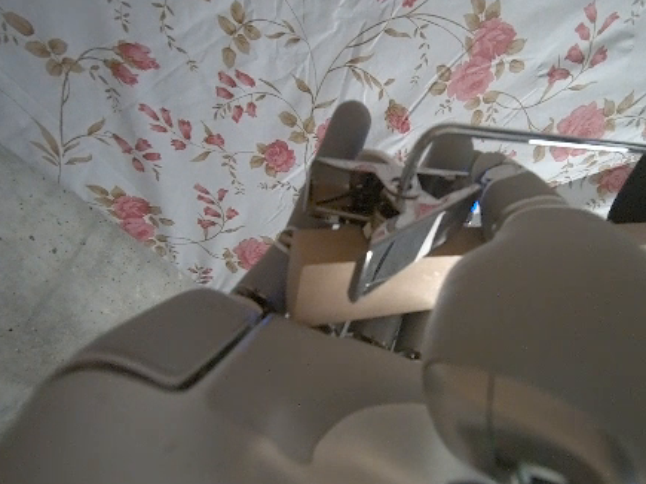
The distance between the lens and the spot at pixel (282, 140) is 0.516 meters.
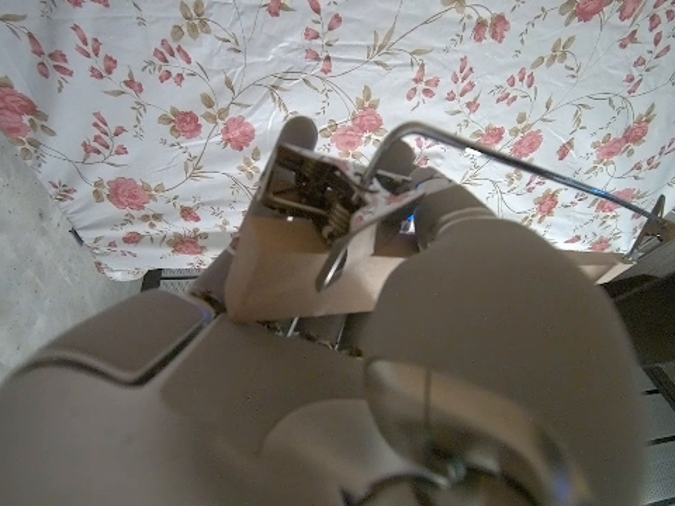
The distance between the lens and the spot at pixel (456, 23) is 0.510 meters.
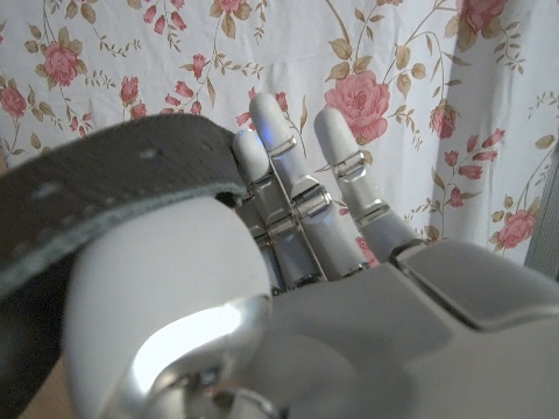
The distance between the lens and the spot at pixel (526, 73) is 0.336 meters.
